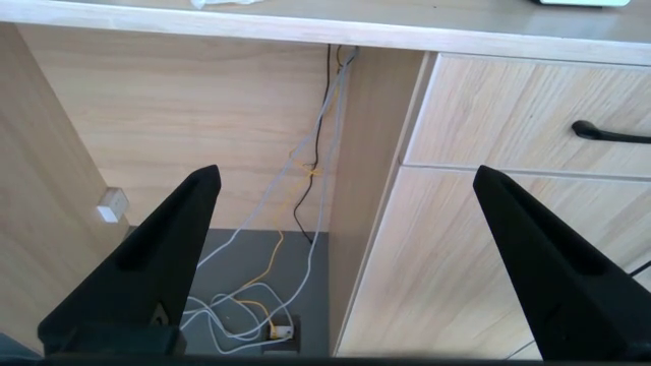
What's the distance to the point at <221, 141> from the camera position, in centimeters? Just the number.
96.0

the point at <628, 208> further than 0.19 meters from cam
yes

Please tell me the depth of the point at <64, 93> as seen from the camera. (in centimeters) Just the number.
84.4

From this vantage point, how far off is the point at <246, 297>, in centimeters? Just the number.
109.1

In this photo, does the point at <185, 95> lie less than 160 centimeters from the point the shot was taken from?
yes

